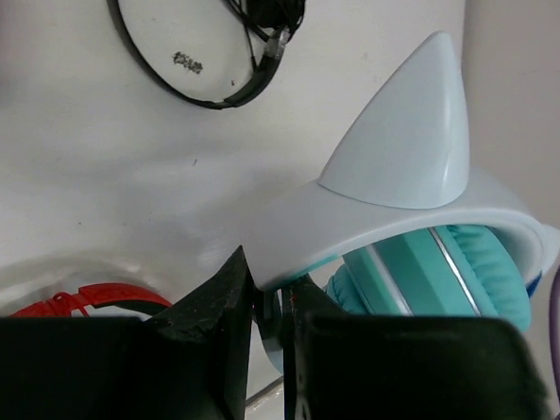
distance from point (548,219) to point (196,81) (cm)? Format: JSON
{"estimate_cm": 62.7}

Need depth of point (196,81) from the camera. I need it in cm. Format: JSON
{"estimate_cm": 33.8}

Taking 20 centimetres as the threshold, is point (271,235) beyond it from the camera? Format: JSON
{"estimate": false}

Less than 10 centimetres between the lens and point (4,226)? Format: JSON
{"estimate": false}

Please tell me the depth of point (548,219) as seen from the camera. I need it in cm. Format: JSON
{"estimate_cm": 62.9}

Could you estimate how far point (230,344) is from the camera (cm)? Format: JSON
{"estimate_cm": 8.1}

